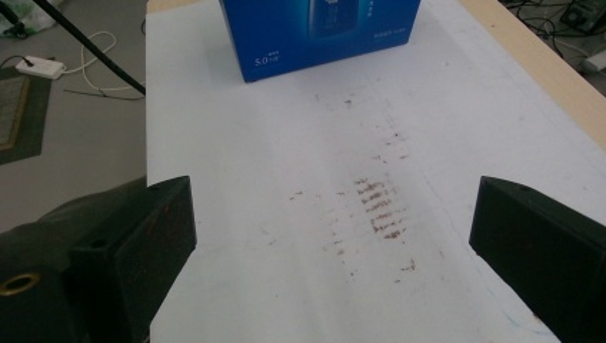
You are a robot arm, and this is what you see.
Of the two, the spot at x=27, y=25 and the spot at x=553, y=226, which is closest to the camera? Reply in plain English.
Between the spot at x=27, y=25 and the spot at x=553, y=226, the one more in the foreground is the spot at x=553, y=226.
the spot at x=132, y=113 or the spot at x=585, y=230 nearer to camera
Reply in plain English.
Between the spot at x=132, y=113 and the spot at x=585, y=230, the one closer to the camera is the spot at x=585, y=230.
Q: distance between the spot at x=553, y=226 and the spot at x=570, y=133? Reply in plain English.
The spot at x=553, y=226 and the spot at x=570, y=133 are 0.396 m apart.
